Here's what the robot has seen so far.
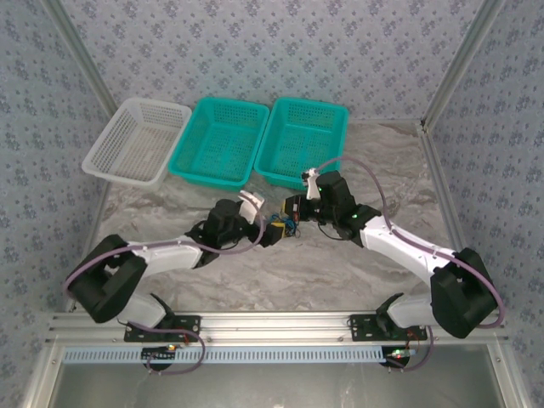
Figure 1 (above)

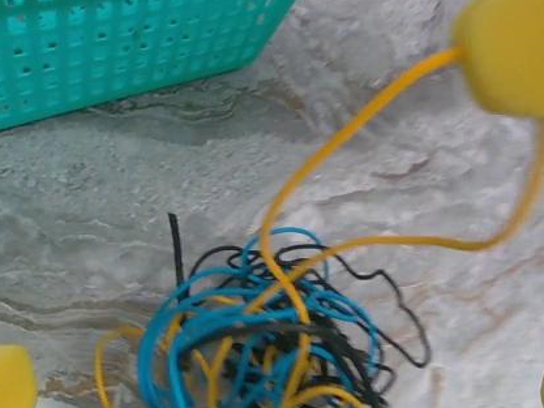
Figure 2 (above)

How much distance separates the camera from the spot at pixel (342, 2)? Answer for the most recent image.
Around 0.37 meters
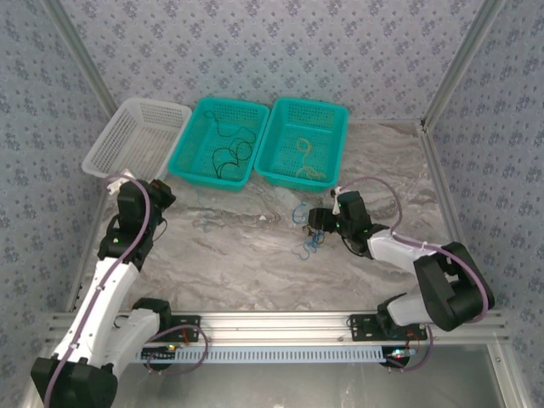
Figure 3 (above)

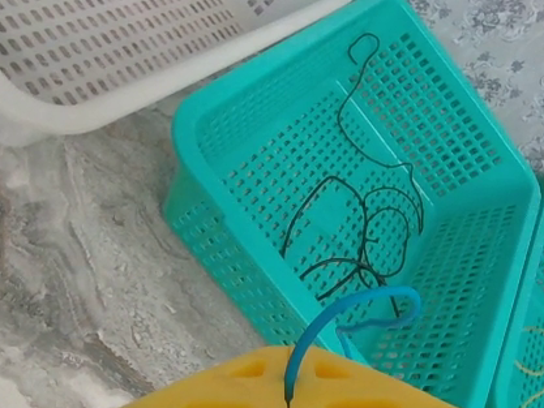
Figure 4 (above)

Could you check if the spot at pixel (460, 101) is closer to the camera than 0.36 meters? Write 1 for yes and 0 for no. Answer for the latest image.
0
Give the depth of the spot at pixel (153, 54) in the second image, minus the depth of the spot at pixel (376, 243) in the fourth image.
-0.25 meters
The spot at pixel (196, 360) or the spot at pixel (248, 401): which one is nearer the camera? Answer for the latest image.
The spot at pixel (248, 401)
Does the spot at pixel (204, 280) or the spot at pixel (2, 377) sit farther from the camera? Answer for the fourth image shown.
The spot at pixel (204, 280)
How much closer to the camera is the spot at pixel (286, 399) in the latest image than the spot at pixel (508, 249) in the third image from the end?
0.19 meters
